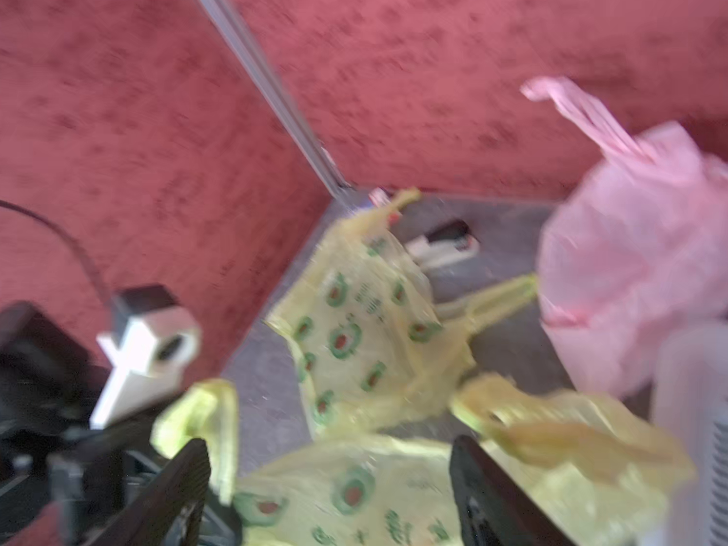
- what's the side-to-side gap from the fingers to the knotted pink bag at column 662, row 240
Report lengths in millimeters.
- 295 mm right.
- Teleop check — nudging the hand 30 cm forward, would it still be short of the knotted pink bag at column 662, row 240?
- No.
